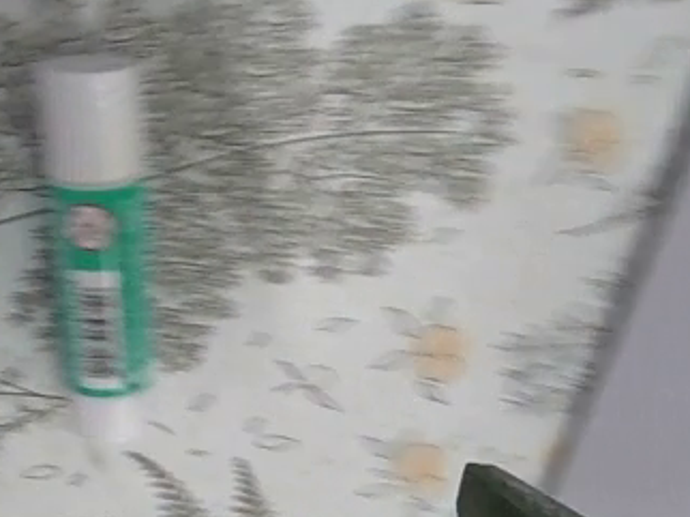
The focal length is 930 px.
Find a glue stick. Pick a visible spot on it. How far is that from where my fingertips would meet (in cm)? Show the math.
Where the fingertips would meet: pixel (215, 484), depth ~ 14.9 cm
Glue stick: pixel (88, 101), depth ~ 17.8 cm
Forward = object depth - fingertip depth = 17.8 - 14.9 = 2.9 cm
Right of the fingertips ~ -2.5 cm
Down from the fingertips ~ -7.0 cm
Total distance = sqrt(forward**2 + right**2 + down**2) = sqrt(2.9**2 + (-2.5)**2 + (-7.0)**2) = 8.0 cm
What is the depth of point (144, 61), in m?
0.188
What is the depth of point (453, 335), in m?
0.233
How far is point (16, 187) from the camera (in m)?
0.196
